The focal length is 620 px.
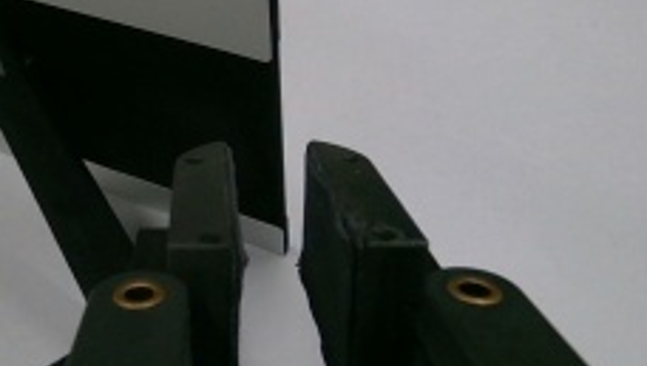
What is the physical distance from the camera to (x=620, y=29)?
0.39 m

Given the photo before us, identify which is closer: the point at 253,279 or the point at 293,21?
the point at 253,279

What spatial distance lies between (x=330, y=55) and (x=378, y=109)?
4.6cm

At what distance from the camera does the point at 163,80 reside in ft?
0.57

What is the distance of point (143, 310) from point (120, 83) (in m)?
0.13

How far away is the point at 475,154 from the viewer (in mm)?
312

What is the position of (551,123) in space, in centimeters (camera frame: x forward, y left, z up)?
(33.0, -11.1, 3.0)

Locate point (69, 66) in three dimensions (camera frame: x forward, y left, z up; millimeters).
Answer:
(183, 80, 37)

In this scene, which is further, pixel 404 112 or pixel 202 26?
pixel 404 112

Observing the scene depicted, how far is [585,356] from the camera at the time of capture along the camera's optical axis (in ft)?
0.83

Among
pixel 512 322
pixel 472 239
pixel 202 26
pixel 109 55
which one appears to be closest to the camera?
pixel 512 322

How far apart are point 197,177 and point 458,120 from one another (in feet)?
0.82

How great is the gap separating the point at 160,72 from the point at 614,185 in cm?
22.7

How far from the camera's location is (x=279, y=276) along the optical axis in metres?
0.25

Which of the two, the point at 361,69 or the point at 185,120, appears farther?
the point at 361,69

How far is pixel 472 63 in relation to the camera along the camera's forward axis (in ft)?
1.16

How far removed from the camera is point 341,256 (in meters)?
0.08

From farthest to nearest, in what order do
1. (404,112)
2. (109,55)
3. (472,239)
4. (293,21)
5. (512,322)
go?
(293,21)
(404,112)
(472,239)
(109,55)
(512,322)

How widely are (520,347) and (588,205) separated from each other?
25.3cm

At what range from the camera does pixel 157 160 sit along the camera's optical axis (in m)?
0.22

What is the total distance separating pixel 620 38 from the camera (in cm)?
38.0

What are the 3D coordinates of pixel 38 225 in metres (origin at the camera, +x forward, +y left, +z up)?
(0.256, 0.126, -0.019)
